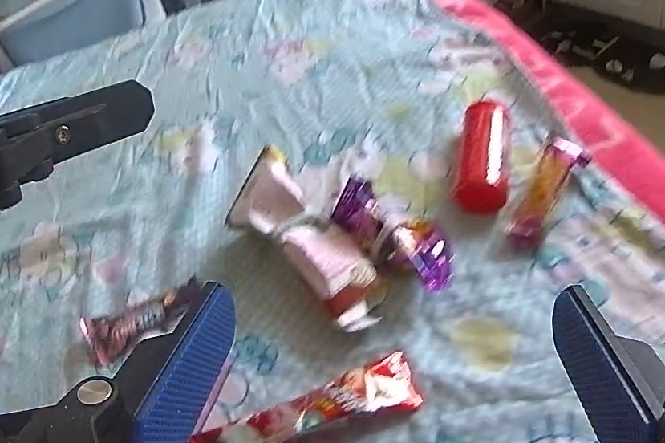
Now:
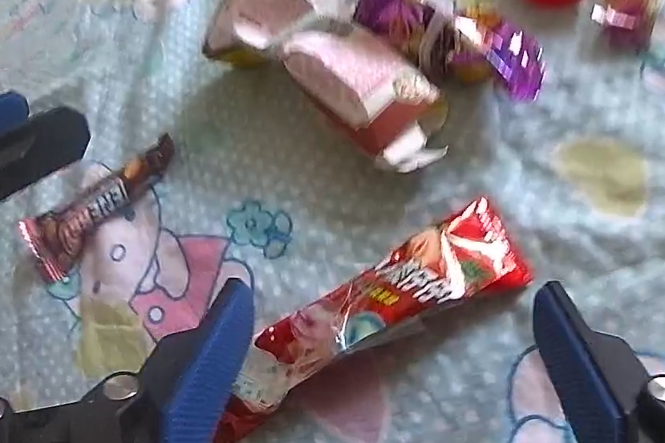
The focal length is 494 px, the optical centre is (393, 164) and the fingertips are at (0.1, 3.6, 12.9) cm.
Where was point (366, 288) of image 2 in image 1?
[316, 398]
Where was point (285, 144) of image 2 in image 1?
[278, 300]
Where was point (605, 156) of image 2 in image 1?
[487, 330]
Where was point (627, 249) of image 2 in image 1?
[488, 392]
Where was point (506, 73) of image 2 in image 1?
[424, 272]
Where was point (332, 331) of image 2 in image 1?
[293, 421]
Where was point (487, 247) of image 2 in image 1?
[395, 382]
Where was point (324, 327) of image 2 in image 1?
[289, 417]
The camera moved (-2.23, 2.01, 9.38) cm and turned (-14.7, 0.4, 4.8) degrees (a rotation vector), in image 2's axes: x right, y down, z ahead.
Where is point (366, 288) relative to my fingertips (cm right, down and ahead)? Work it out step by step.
Same point in image 1: (316, 398)
Lens distortion: too large to triangulate
Depth by eye ≈ 13.4 cm
Right of the camera = (x - centre x) * depth / focal length = (366 - 393) * 13.4 / 494 = -0.7 cm
Down from the camera = (y - centre y) * depth / focal length = (288 - 164) * 13.4 / 494 = 3.4 cm
Offset = (right, down, depth) - fingertips = (-0.7, 3.4, 13.4) - (0.1, 3.6, 12.9) = (-0.8, -0.2, 0.5) cm
Between the fingers? maybe
